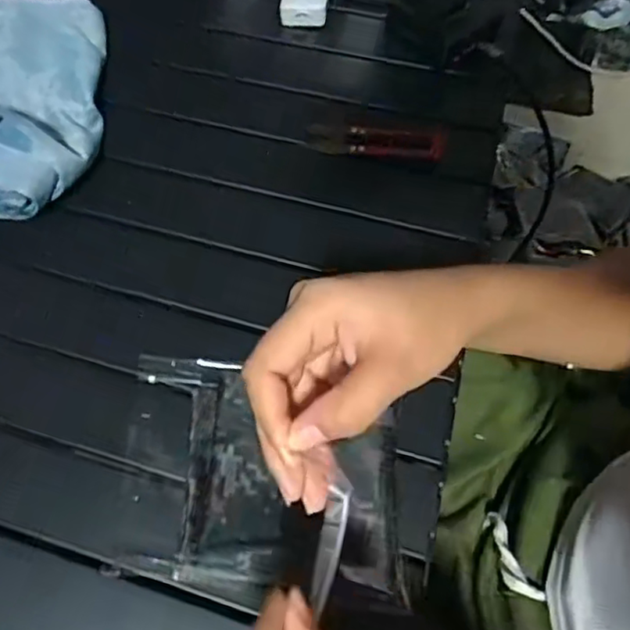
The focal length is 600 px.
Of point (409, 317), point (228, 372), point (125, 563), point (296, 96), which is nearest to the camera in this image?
point (409, 317)

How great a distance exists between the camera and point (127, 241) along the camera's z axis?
0.457m

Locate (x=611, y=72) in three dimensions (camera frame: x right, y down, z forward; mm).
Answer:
(529, -444, 1160)

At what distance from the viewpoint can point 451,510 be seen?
1.526 ft

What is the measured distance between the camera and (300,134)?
501mm

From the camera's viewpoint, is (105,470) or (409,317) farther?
(105,470)

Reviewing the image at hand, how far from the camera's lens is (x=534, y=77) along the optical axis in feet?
3.656

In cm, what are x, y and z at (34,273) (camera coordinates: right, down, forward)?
(-21.7, -3.3, 44.0)

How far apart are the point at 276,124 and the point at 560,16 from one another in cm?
97.8

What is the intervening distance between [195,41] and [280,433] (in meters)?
0.456

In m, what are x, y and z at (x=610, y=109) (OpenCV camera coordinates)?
(0.520, -0.371, 1.147)

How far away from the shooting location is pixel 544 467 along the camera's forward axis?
487 mm

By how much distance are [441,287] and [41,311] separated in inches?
11.88

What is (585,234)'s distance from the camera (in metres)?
0.979

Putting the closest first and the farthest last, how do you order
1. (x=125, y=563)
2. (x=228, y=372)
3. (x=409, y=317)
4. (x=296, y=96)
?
(x=409, y=317) → (x=125, y=563) → (x=228, y=372) → (x=296, y=96)

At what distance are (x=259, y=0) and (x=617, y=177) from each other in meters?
0.744

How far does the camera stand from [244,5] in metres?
0.574

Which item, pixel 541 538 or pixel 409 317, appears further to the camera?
pixel 541 538

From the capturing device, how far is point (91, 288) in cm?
44.0

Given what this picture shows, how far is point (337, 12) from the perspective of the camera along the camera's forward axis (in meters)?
0.582

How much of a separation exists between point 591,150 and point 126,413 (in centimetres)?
98.5

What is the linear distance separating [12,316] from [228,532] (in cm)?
23.0

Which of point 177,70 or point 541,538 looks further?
point 177,70
